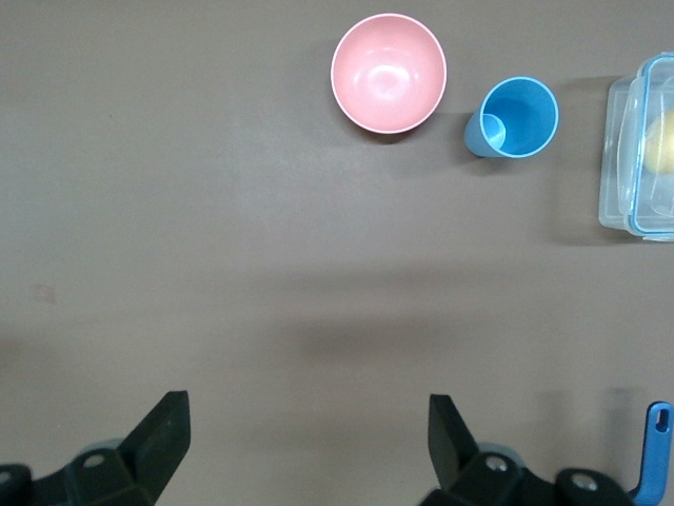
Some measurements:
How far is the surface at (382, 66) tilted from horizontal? 16 deg
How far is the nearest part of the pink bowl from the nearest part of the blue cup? 39 mm
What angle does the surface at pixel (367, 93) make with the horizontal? 12 deg
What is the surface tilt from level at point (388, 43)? 47 deg
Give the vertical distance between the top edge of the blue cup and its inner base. 99 mm
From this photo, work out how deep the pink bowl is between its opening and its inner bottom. 42 mm
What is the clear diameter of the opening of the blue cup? 77 mm
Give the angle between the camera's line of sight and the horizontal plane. 84 deg
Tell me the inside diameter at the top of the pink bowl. 125 mm
